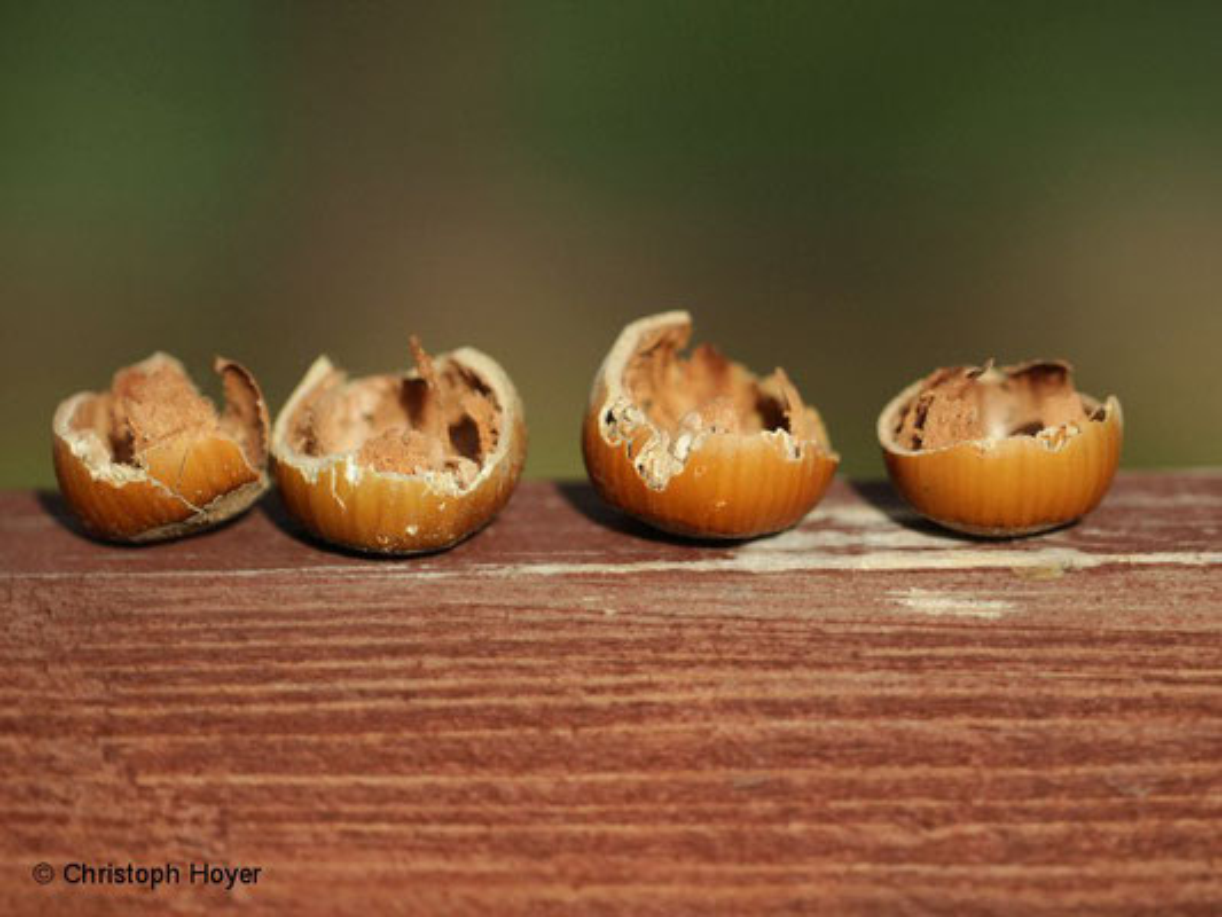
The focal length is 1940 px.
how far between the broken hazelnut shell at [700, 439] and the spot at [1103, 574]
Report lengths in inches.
1.1 inches
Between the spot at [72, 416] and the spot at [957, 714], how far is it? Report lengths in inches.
2.5 inches
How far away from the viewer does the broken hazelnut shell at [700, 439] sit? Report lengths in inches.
5.1 inches
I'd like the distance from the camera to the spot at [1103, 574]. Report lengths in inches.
4.9 inches
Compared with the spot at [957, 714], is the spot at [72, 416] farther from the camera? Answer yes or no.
yes
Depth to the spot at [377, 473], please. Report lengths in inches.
5.0 inches
